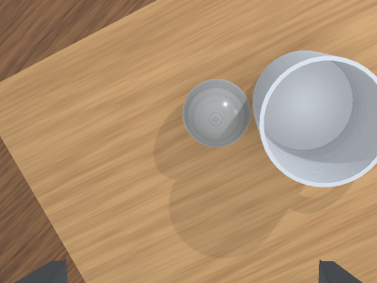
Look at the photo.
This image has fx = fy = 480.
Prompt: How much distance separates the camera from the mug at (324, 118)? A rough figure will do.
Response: around 42 cm

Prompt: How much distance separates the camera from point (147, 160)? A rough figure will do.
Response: around 44 cm

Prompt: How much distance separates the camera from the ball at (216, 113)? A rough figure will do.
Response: around 37 cm

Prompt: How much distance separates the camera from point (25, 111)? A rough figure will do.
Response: around 44 cm

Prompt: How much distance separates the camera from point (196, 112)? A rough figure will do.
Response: around 38 cm

